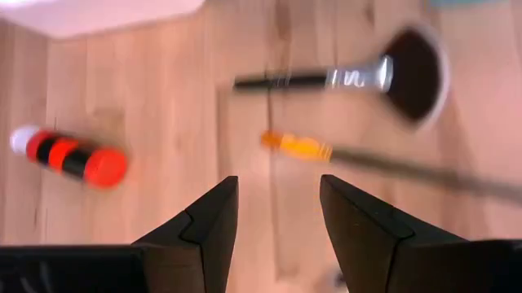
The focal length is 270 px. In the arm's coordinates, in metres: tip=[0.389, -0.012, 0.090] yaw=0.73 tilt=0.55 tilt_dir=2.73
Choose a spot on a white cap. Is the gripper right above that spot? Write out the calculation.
White cap: at (22, 134)
Spot straight below the gripper: (305, 186)
Error right in the image ≈ -0.238 m
Error up in the image ≈ 0.043 m
Image right, in the arm's axes = (cos(yaw), sin(yaw)) = (cos(0.73), sin(0.73)) = (0.745, 0.667)
Image up, in the arm's axes = (-sin(yaw), cos(yaw)) = (-0.667, 0.745)
Move = error right × image right + error up × image up = -0.238 × (0.745, 0.667) + 0.043 × (-0.667, 0.745) = (-0.206, -0.127) m
Target = tip + move = (0.389, -0.012) + (-0.206, -0.127) = (0.183, -0.139) m
Distance to move = √((-0.206)² + (-0.127)²) = 0.242 m
Lined up (within 0.02 m)? 0.242 ≥ 0.02, so no
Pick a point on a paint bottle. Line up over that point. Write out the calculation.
Paint bottle: at (95, 163)
Spot straight below the gripper: (305, 186)
Error right in the image ≈ -0.160 m
Error up in the image ≈ 0.016 m
Image right, in the arm's axes = (cos(yaw), sin(yaw)) = (cos(0.73), sin(0.73)) = (0.745, 0.667)
Image up, in the arm's axes = (-sin(yaw), cos(yaw)) = (-0.667, 0.745)
Move = error right × image right + error up × image up = -0.160 × (0.745, 0.667) + 0.016 × (-0.667, 0.745) = (-0.130, -0.095) m
Target = tip + move = (0.389, -0.012) + (-0.130, -0.095) = (0.259, -0.107) m
Distance to move = √((-0.130)² + (-0.095)²) = 0.161 m
Lined up already (within 0.02 m)? 0.161 ≥ 0.02, so no
